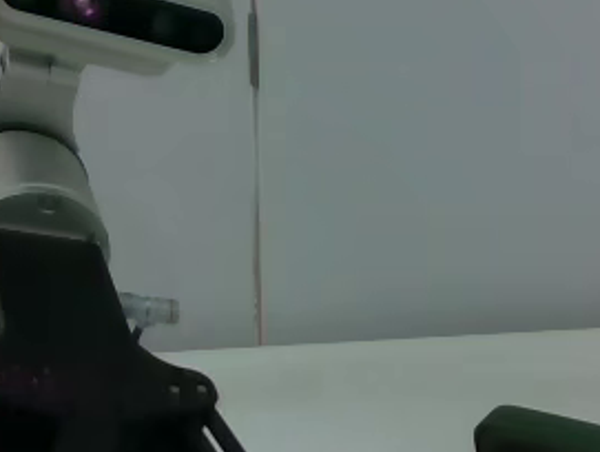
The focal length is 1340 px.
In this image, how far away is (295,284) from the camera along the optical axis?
33.74 inches

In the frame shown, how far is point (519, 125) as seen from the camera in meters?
0.858

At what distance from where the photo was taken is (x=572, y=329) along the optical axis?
0.909 meters

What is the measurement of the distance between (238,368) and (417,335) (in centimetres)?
14.1

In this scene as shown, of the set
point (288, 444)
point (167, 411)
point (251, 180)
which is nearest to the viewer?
point (167, 411)

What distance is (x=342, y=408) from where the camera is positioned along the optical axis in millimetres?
745

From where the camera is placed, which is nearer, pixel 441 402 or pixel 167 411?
pixel 167 411

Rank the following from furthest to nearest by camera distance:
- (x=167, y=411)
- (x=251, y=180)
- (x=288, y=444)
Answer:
(x=251, y=180) > (x=288, y=444) > (x=167, y=411)

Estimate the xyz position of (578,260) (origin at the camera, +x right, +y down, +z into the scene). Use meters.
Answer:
(0.186, 0.023, 0.895)

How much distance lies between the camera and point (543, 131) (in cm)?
86.2

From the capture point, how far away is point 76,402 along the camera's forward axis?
0.402 m

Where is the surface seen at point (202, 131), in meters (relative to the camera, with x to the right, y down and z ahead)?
(-0.059, -0.057, 0.816)

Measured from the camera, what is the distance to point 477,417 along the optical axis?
0.738m

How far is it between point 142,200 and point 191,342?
0.324 ft

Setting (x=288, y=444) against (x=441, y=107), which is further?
(x=441, y=107)

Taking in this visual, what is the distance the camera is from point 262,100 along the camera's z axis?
0.819 metres

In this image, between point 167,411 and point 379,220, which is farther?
point 379,220

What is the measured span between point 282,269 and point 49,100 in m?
0.366

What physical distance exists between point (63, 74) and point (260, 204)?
0.345 metres

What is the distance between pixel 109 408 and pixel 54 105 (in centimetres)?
14.6

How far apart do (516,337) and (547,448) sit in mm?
367

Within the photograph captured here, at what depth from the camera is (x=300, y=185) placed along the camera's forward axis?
33.02 inches

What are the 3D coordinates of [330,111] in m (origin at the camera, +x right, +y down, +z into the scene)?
(0.019, -0.070, 0.829)
